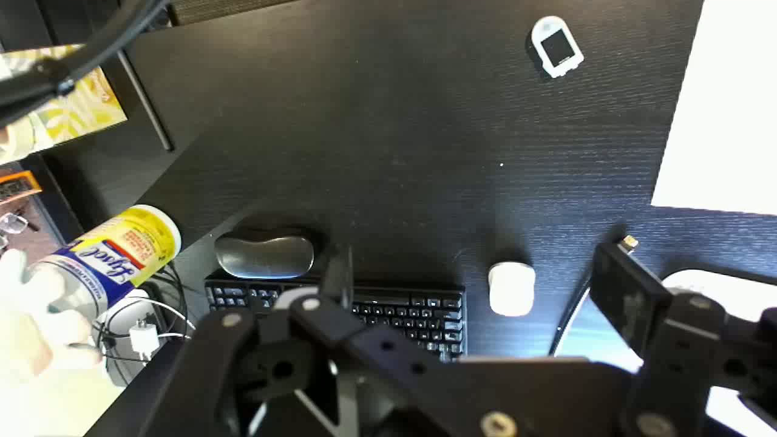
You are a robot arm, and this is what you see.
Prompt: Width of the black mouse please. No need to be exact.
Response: 0.07 m

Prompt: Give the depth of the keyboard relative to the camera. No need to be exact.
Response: 0.67 m

